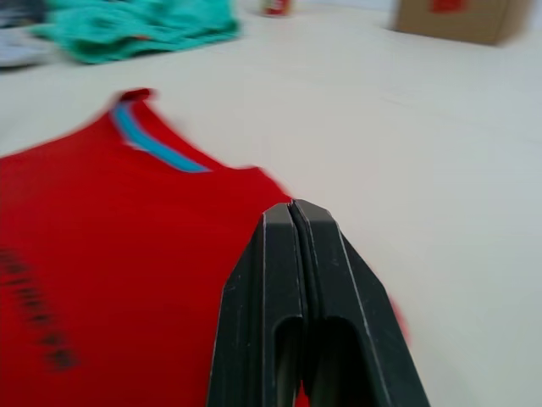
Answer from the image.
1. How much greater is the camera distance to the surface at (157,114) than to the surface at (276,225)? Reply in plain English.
From the camera, the surface at (157,114) is more distant than the surface at (276,225) by 16.1cm.
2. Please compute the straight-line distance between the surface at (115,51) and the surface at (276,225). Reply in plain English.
In the real scene, the surface at (115,51) and the surface at (276,225) are separated by 43.9cm, point to point.
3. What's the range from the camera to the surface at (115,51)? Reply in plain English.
The camera depth at the surface at (115,51) is 41.3cm.
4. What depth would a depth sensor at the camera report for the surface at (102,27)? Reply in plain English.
Along the camera's viewing axis, the surface at (102,27) is 40.8cm out.
